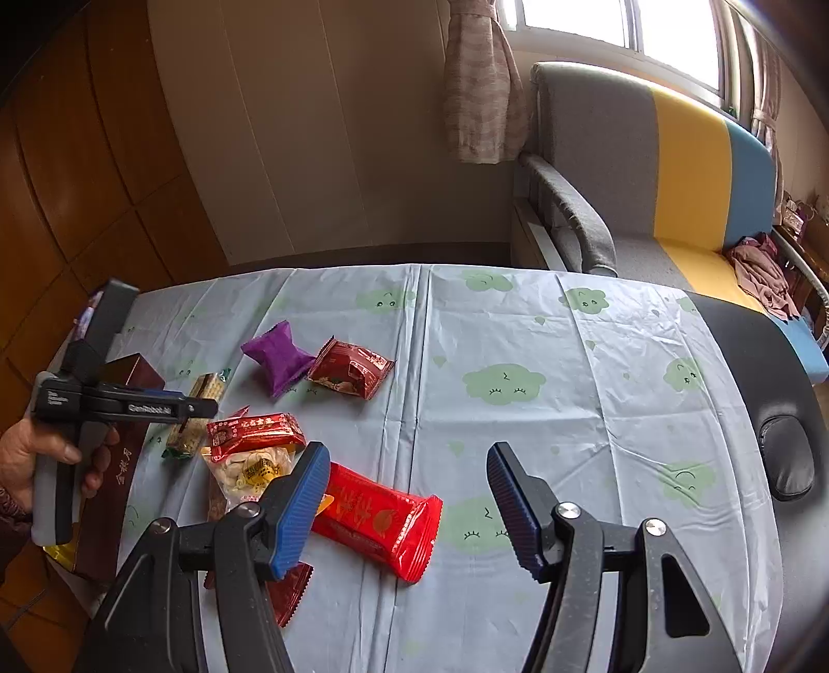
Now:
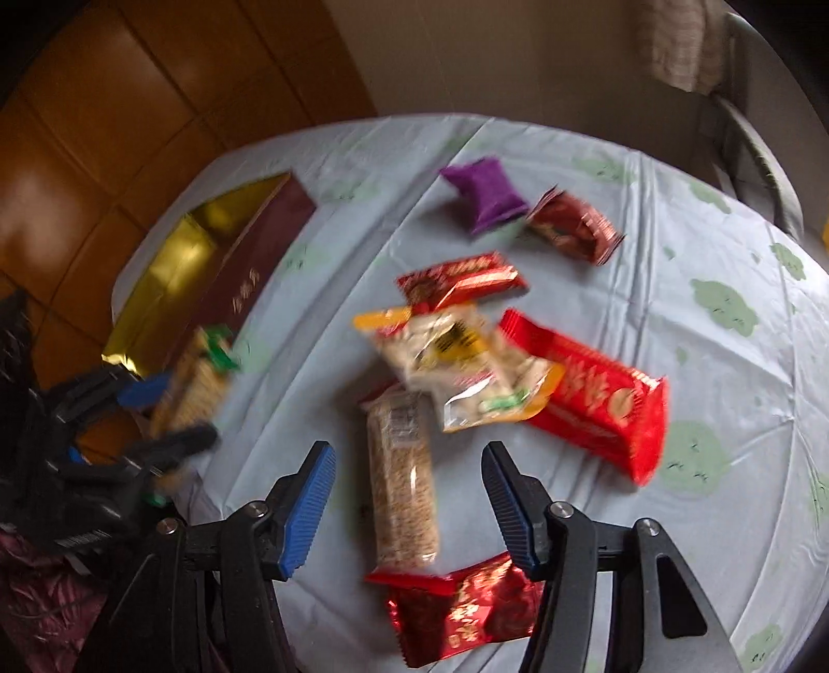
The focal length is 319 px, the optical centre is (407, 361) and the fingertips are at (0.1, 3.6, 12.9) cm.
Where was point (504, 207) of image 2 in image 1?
[293, 368]
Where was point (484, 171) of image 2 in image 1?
[273, 341]
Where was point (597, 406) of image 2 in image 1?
[362, 524]
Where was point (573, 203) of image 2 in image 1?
[344, 351]
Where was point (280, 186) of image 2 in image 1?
[135, 366]
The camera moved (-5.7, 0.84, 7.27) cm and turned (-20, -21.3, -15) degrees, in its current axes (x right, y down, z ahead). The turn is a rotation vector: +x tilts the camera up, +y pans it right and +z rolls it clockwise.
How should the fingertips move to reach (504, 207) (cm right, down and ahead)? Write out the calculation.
Same point in image 1: (293, 368)
Lens distortion: too large to triangulate
Depth by eye ≈ 21.2 cm
Right of the camera ≈ 7.3 cm
Down from the camera ≈ -11.6 cm
From the fingertips = (right, down, depth) - fingertips = (7.3, -11.6, 21.2) - (0.1, 3.6, 12.9) = (7.2, -15.2, 8.3) cm
If I closed now, would that point be between the fingertips? no
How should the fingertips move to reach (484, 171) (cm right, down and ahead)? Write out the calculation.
Same point in image 1: (273, 341)
Lens distortion: too large to triangulate
Depth by eye ≈ 20.4 cm
Right of the camera ≈ 5.8 cm
Down from the camera ≈ -14.3 cm
From the fingertips = (right, down, depth) - fingertips = (5.8, -14.3, 20.4) - (0.1, 3.6, 12.9) = (5.7, -17.9, 7.5) cm
If I closed now, would that point be between the fingertips? no
